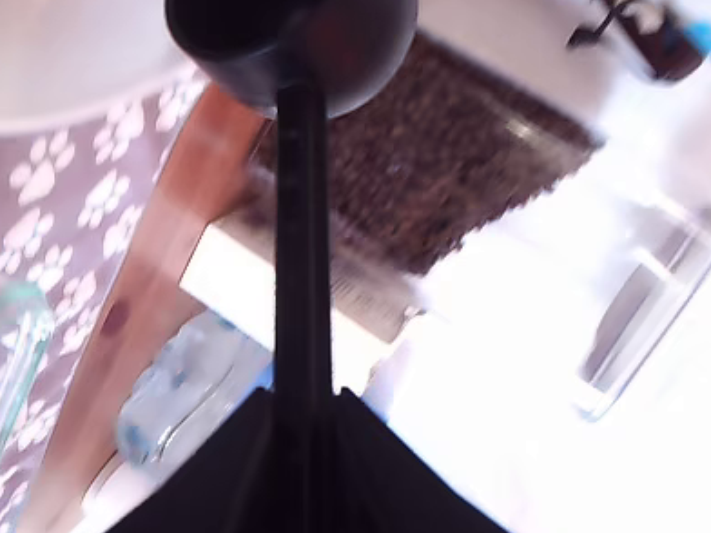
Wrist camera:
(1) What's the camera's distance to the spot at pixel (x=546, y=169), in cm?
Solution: 52.0 cm, roughly.
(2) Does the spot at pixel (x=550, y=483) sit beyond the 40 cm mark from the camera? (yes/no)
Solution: yes
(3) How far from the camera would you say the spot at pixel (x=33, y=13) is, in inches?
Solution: Roughly 6.2 in.
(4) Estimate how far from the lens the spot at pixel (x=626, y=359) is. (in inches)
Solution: The camera is 19.3 in from the spot at pixel (x=626, y=359).
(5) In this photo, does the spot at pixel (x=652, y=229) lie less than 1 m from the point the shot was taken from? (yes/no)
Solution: yes
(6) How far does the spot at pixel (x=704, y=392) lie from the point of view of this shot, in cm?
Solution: I'd say 59.8 cm.
